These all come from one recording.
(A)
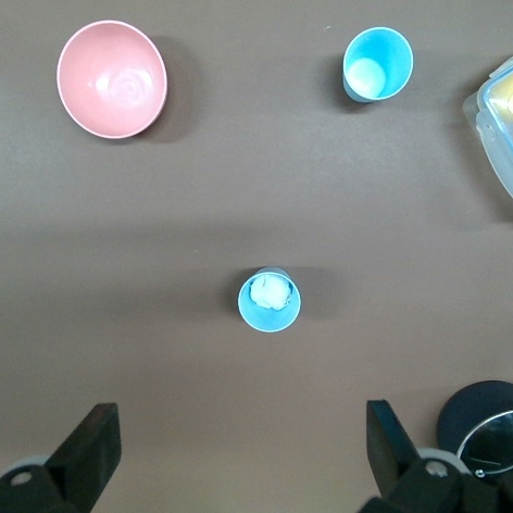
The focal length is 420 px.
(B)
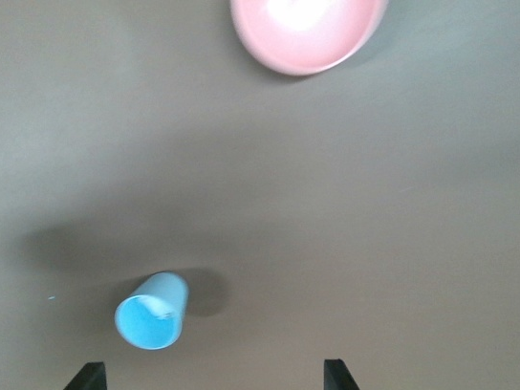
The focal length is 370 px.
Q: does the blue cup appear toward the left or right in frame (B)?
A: left
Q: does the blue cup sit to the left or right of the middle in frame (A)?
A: right
